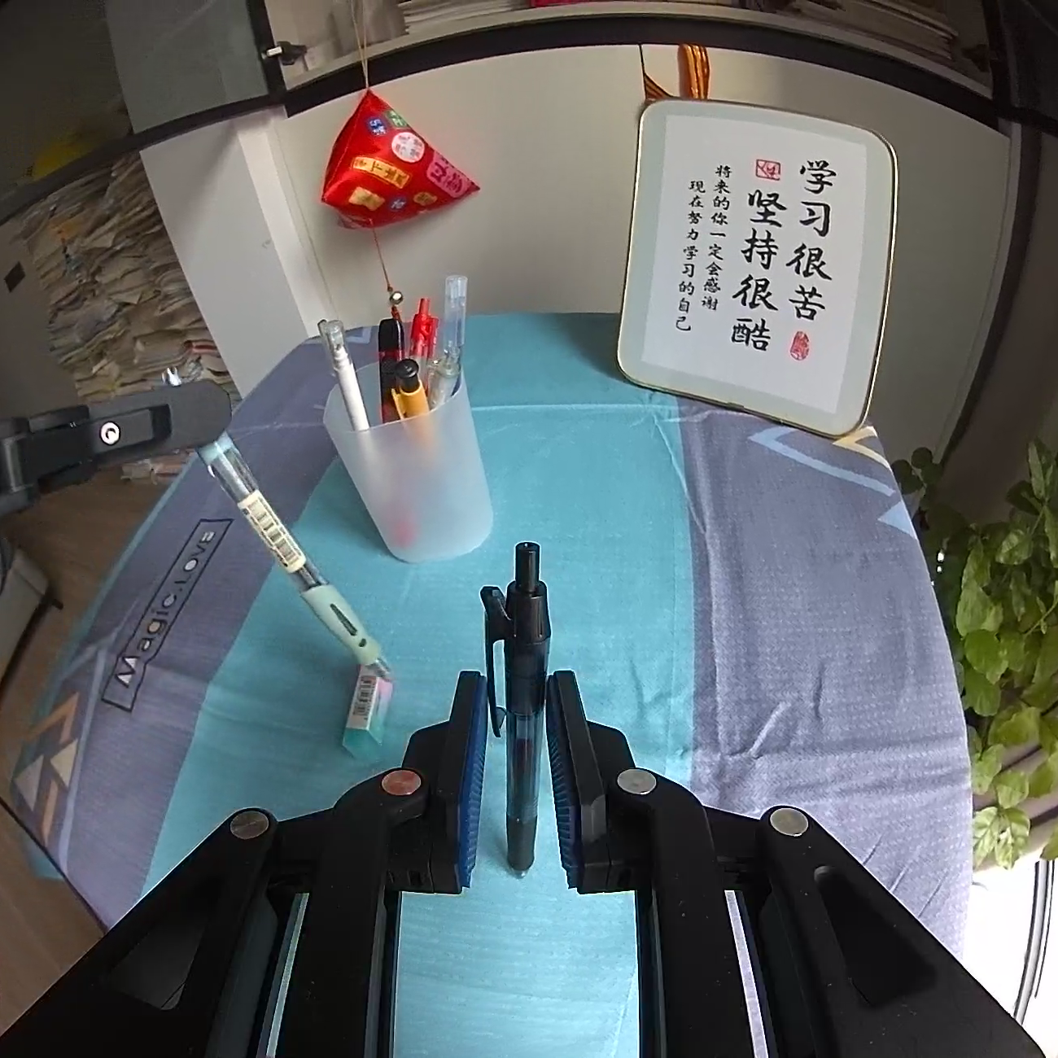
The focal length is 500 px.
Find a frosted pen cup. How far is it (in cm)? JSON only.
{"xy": [417, 472], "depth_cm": 23.2}
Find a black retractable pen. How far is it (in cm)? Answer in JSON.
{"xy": [517, 618], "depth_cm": 11.3}
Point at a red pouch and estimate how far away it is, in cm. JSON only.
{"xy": [381, 174], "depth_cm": 44.2}
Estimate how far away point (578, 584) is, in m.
0.257
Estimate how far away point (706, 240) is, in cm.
28.8
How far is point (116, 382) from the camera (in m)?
1.058
